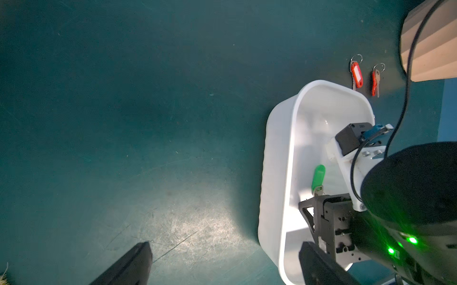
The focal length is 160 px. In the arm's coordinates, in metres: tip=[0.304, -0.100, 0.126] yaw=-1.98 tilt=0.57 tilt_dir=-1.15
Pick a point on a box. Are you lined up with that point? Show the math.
Box: pixel (274, 160)
Where the gripper would land: (189, 187)
Error right in the picture ~ 0.102 m
Error up in the picture ~ 0.030 m
Picture right, in the arm's axes = (cos(yaw), sin(yaw)) = (cos(-1.98), sin(-1.98)) = (-0.398, -0.917)
Picture up, in the arm's axes = (-sin(yaw), cos(yaw)) = (0.917, -0.398)
Move = error right * picture right + error up * picture up = 0.102 * (-0.398, -0.917) + 0.030 * (0.917, -0.398) = (-0.013, -0.105) m
New position = tip + move = (0.304, -0.100) + (-0.013, -0.105) = (0.291, -0.205) m
Distance to move = sqrt((-0.013)**2 + (-0.105)**2) = 0.106 m
Lined up (within 0.02 m)? 0.106 >= 0.02, so no
